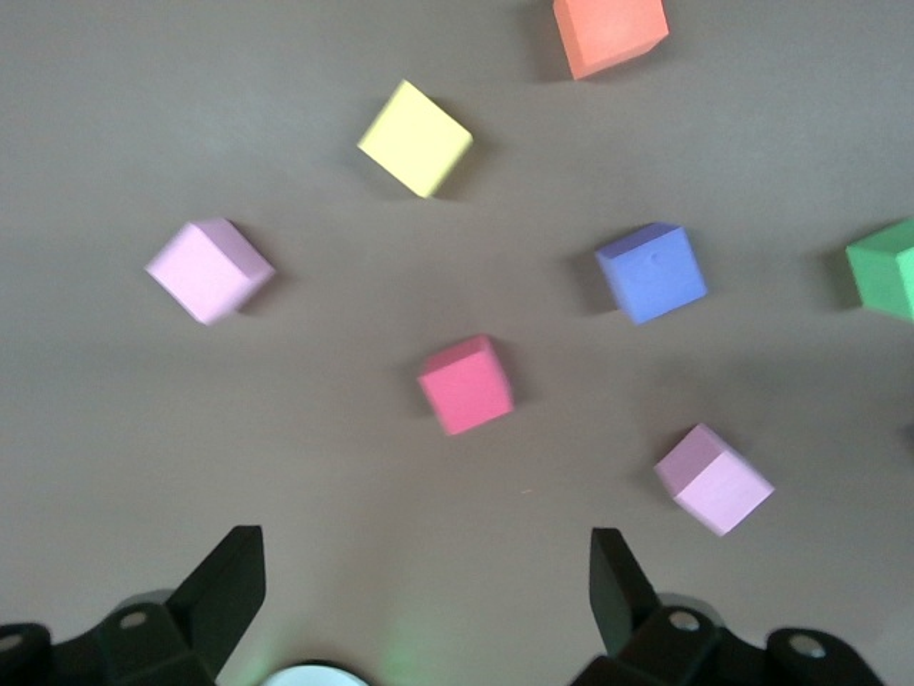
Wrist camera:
Question: What camera-frame translation would place the purple block near [703, 472] exactly where the orange block near [604, 32] is (left/right, up/down, forward/back)? No need to be exact.
Answer: 11cm left, 34cm up and 9cm back

Question: which way from the yellow block near [414, 139] are the jaws in the image, right or left?
Answer: Right

Question: Given the location of the pink block near [207, 265], what camera-frame translation (left/right, up/down, forward/back) would bring the yellow block near [414, 139] to it? No need to be exact.
Answer: 18cm left, 9cm down and 4cm forward

